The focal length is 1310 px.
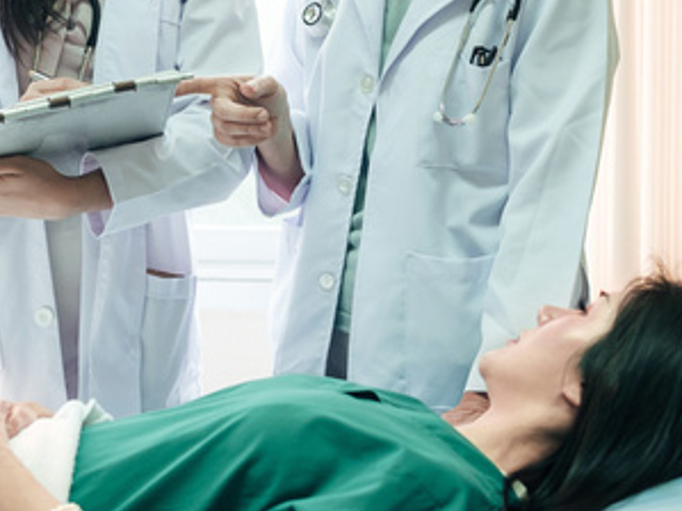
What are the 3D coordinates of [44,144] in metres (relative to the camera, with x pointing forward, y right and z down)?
(1.69, -0.39, -0.14)

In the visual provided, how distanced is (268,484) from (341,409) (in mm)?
110

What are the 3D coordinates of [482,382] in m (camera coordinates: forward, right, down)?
(1.66, 0.18, 0.16)

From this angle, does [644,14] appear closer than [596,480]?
No

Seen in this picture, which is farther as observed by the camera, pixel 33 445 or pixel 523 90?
pixel 523 90

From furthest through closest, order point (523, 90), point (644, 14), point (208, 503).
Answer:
1. point (644, 14)
2. point (523, 90)
3. point (208, 503)

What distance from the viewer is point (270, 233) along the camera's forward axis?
116 inches

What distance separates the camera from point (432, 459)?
4.39ft

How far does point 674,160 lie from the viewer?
107 inches

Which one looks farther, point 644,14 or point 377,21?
point 644,14

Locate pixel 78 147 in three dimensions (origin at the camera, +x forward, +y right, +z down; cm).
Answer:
(175, -35, -15)

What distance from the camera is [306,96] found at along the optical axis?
1951mm

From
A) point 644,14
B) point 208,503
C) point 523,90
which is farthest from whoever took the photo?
point 644,14

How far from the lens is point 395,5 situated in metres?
1.87

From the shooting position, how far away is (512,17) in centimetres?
173

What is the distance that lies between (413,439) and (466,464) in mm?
65

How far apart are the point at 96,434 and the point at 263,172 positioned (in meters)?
0.53

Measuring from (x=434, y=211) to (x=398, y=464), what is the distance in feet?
1.74

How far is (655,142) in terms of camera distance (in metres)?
2.70

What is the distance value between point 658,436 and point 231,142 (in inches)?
26.8

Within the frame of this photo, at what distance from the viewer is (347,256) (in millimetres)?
1850

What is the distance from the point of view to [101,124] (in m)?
1.64

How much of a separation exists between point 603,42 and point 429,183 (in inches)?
11.7
